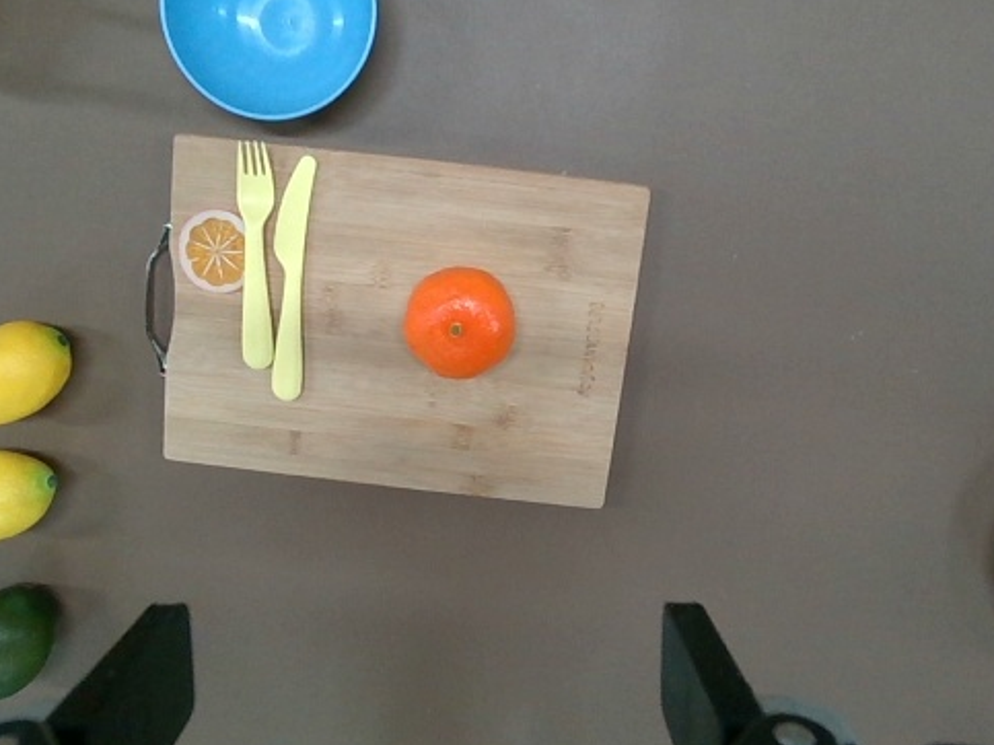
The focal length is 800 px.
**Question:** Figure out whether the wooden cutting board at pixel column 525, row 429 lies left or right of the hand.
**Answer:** Right

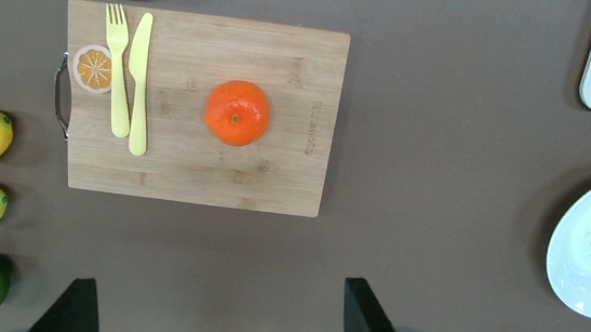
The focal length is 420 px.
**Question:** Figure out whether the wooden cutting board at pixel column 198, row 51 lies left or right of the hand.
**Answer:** Left

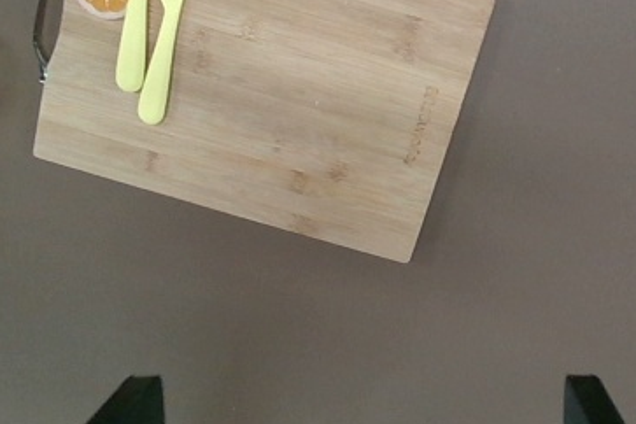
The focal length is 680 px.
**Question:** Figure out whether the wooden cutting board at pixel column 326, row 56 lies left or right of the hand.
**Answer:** Left

